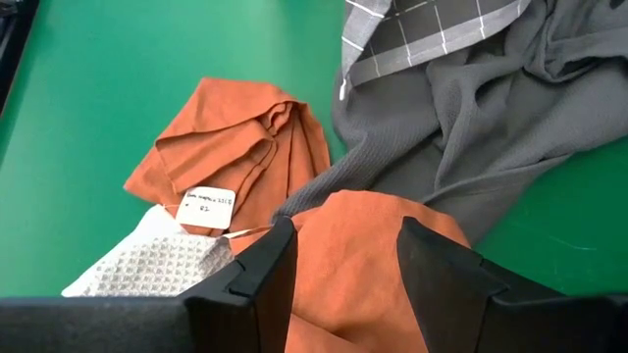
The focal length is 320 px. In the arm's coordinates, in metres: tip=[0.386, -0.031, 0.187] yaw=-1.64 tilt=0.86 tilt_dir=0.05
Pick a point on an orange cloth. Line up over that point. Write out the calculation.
Orange cloth: at (343, 255)
Where the gripper would land: (356, 283)
Gap right in the image ≈ -0.006 m
Gap up in the image ≈ 0.016 m
Image right, in the arm's axes = (cos(yaw), sin(yaw)) = (cos(-1.64), sin(-1.64)) = (-0.069, -0.998)
Image up, in the arm's axes = (-sin(yaw), cos(yaw)) = (0.998, -0.069)
Move = gap right × image right + gap up × image up = -0.006 × (-0.069, -0.998) + 0.016 × (0.998, -0.069) = (0.016, 0.005) m
New position = tip + move = (0.386, -0.031) + (0.016, 0.005) = (0.402, -0.026) m
Distance to move = √(0.016² + 0.005²) = 0.017 m
Already lined up (within 0.02 m)? 0.017 < 0.02, so yes
